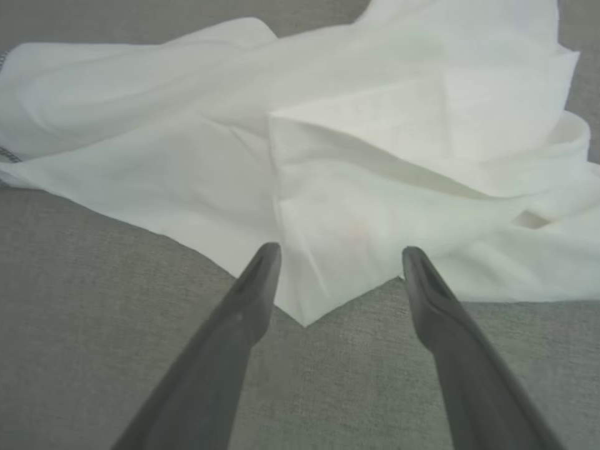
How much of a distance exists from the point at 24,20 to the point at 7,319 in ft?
0.725

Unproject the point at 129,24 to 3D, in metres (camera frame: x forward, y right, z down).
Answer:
(0.220, -0.119, -0.140)

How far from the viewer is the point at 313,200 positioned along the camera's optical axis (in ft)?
0.482

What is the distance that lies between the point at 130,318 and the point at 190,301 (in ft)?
0.108

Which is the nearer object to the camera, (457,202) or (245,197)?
(457,202)

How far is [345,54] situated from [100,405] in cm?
21.8

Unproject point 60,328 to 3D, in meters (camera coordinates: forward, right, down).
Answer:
(0.171, -0.127, 0.055)

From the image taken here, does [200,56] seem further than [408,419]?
Yes

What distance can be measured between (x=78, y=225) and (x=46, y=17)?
0.176 meters

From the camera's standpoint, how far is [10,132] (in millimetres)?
186

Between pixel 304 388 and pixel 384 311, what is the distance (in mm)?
55

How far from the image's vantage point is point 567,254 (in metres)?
0.131

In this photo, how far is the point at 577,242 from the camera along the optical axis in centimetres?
13.0

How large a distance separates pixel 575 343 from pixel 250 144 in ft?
0.622

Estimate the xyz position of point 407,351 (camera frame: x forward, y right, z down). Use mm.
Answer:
(148, 53, 63)

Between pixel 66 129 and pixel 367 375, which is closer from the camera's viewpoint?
pixel 367 375

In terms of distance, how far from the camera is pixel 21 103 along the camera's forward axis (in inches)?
6.99

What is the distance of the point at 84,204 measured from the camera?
0.184 metres

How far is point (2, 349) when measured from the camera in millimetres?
174

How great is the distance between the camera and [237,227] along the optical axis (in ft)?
0.547

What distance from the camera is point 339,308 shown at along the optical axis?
0.514 ft
